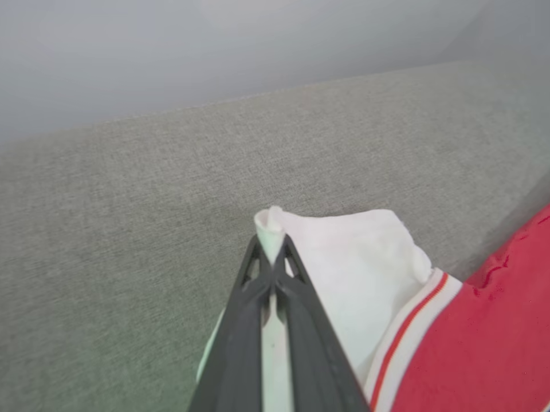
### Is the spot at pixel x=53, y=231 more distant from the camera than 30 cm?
No

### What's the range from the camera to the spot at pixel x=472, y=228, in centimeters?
That's 21.9 cm.

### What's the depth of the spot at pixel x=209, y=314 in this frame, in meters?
It's about 0.156 m away.

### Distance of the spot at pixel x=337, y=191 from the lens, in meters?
Its depth is about 0.207 m.

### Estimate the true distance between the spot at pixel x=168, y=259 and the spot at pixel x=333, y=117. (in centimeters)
The distance is about 16.9 cm.

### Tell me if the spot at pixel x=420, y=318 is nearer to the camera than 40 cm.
Yes

